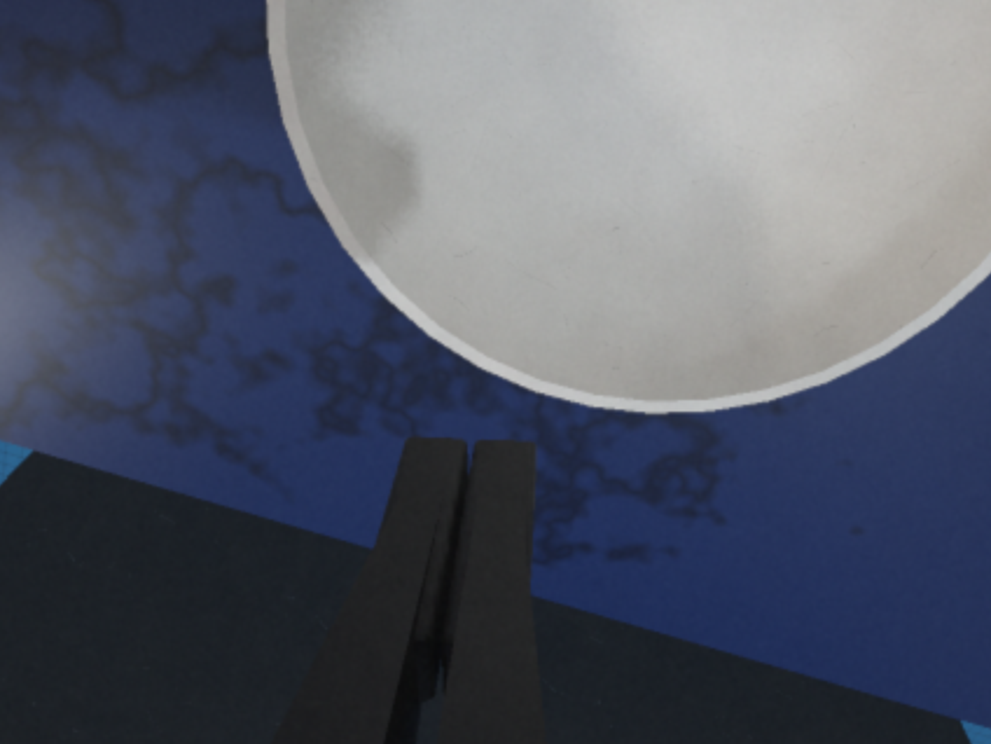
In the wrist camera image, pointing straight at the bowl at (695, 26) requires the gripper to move up.
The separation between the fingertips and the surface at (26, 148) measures 0.151 m.
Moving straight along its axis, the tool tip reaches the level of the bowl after 0.090 m.
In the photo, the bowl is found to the right of the gripper.
